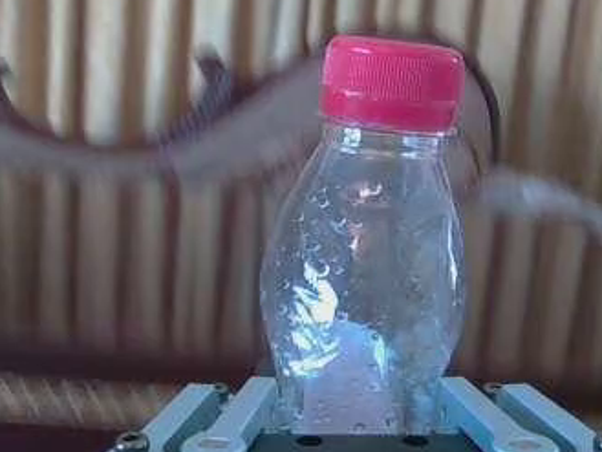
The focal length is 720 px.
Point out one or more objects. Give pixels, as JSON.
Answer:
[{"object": "bottle", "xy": [365, 258]}]

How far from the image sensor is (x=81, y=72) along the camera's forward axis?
2.430 meters

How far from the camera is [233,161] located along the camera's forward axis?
187.0cm

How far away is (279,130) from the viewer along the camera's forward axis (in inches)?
73.89

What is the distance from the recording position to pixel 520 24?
2.444 meters

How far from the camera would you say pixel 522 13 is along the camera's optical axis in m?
2.437

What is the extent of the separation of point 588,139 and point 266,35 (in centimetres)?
119.9

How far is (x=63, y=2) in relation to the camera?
2.366m

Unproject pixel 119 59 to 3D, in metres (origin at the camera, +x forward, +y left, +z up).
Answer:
(2.391, 0.605, 0.558)

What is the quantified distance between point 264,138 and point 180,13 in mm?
775

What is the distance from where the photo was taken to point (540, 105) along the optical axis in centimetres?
252.1

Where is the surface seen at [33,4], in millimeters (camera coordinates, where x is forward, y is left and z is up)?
(2377, 891, 741)

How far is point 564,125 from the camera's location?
8.341ft

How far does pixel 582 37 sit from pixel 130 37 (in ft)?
5.136

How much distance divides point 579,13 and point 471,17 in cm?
38.3
